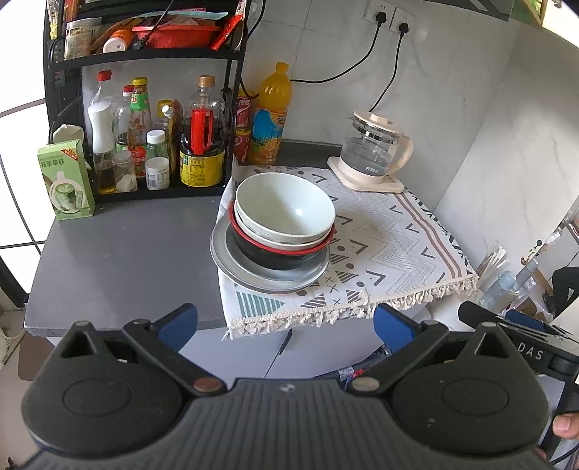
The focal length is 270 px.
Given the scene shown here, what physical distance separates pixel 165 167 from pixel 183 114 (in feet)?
0.434

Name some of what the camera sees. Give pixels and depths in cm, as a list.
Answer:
- tabletop (119,260): 41.5 cm

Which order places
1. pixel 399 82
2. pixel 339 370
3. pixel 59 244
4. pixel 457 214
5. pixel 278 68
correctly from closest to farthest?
pixel 59 244, pixel 278 68, pixel 399 82, pixel 339 370, pixel 457 214

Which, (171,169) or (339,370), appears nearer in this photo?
(171,169)

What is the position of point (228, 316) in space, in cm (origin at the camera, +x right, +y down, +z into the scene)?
(-8.6, 11.3, 39.3)

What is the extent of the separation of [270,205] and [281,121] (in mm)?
298

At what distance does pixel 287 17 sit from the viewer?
50.0 centimetres

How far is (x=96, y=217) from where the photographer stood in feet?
1.536

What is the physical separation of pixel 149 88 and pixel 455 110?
1105mm

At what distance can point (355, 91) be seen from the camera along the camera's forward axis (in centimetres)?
71.2

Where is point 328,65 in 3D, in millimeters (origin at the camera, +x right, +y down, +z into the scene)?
(120, -492, 629)

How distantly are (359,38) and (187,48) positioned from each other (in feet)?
1.629

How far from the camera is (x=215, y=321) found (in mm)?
394

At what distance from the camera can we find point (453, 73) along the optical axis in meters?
0.719

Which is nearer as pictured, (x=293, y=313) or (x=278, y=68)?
(x=293, y=313)

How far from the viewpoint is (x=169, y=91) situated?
1.797 feet

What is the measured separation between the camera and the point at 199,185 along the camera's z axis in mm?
558

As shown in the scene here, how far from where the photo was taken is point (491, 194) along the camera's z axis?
97.8 cm
